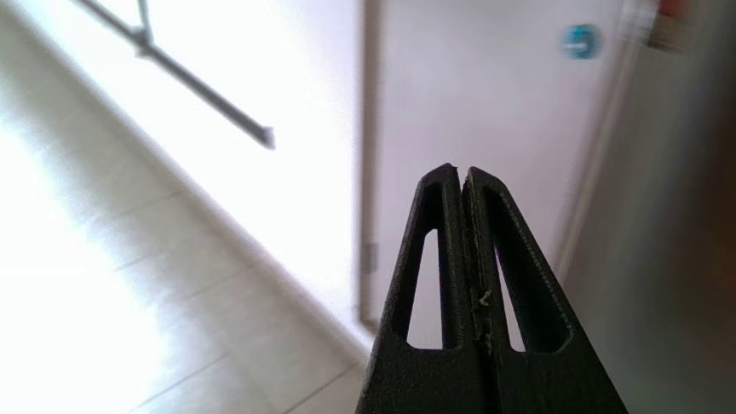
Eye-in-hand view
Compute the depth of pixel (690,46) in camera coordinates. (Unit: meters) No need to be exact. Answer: around 0.49 meters
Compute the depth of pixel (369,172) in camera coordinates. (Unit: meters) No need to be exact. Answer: around 1.37 meters
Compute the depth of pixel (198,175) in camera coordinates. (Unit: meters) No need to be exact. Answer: around 2.32 meters
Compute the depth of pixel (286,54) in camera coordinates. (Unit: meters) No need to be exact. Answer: around 1.42 meters
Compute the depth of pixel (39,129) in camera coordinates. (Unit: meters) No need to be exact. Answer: around 2.84 meters
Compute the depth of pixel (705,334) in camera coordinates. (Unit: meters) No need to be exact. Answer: around 0.59 meters
